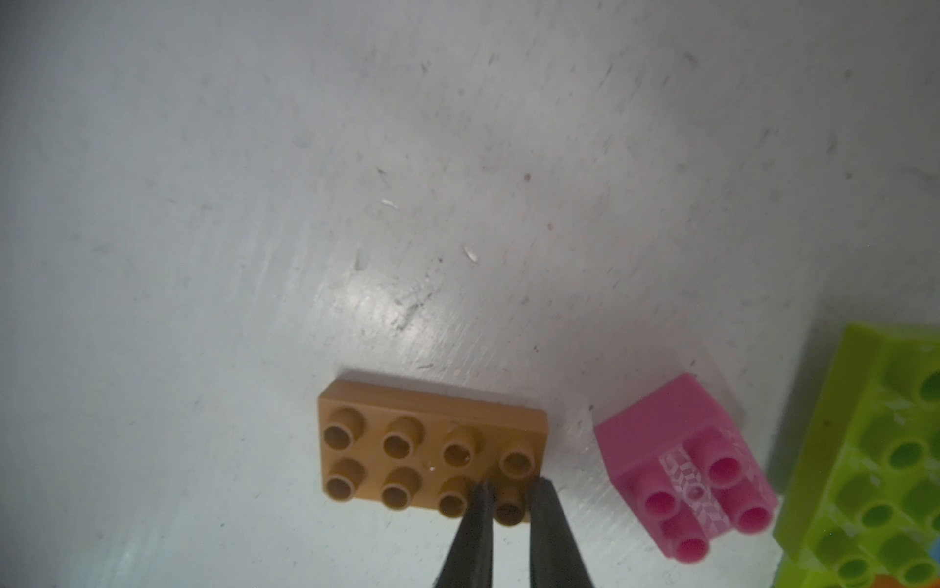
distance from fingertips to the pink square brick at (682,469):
5 cm.
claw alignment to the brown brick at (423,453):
Left: 2 cm, up: 1 cm.
